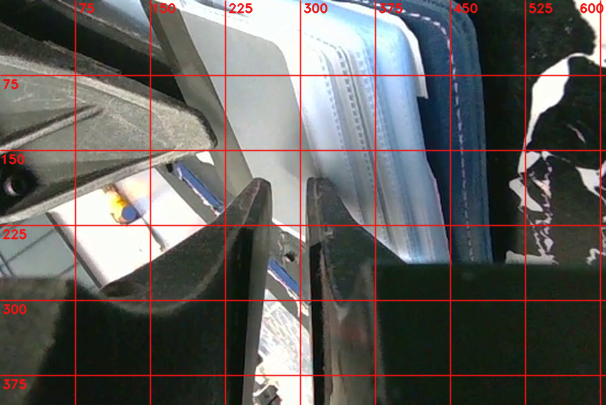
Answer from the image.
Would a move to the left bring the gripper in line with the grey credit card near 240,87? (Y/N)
Y.
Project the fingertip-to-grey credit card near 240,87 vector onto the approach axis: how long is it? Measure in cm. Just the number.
2.1
